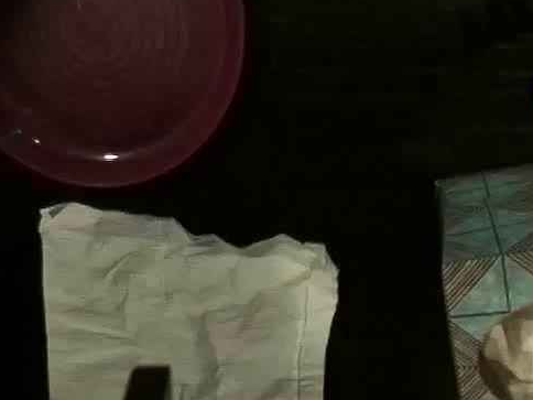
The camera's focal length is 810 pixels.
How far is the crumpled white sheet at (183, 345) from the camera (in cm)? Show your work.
Real span ≈ 19.9 cm
Endpoints: (46, 324), (324, 367)
Span in pixels = √((324 - 46)² + (367 - 324)²) = 281 px
Depth = focal length × real span / span in pixels = 810 × 19.9 / 281 = 57.4 cm
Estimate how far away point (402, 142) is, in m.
0.477
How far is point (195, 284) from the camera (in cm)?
53.9
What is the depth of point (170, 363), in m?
0.569
